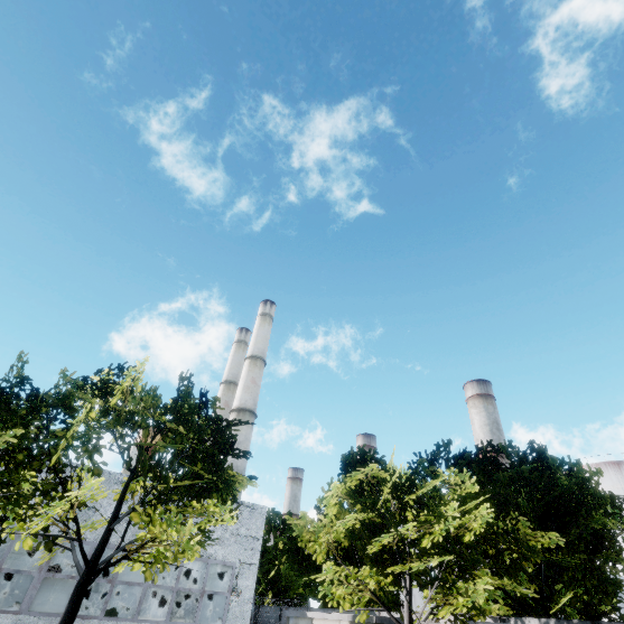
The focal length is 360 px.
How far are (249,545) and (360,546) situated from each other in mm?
11940

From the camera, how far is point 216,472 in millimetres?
11906

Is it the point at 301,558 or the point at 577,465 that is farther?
the point at 301,558

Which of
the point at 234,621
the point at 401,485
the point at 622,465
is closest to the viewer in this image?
the point at 401,485

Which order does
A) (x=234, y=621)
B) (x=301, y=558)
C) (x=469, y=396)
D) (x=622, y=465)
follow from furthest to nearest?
1. (x=622, y=465)
2. (x=469, y=396)
3. (x=301, y=558)
4. (x=234, y=621)

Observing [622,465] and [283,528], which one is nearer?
[283,528]

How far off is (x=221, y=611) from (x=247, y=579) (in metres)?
3.45

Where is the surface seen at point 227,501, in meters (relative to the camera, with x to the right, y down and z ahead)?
(-3.06, 6.99, 13.19)

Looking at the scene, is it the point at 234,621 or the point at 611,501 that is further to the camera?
the point at 234,621

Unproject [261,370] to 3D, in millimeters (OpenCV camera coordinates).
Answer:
(-5287, 6273, 38488)

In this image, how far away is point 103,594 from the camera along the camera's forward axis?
74.4 feet

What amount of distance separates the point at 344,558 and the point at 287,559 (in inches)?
140

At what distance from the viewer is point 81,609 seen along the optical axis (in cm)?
1497

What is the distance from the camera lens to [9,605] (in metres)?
14.0

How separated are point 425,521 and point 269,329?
33.9 metres

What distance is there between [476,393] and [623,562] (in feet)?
198

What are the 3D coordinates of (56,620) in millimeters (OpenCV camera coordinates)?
(-9623, 11670, 13697)

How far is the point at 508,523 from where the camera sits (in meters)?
9.19

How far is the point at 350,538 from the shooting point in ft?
32.4

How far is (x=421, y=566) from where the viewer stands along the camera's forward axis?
329 inches

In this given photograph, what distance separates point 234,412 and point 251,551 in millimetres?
16957

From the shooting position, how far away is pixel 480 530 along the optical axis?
9.24 metres

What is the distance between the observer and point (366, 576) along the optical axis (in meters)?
10.1
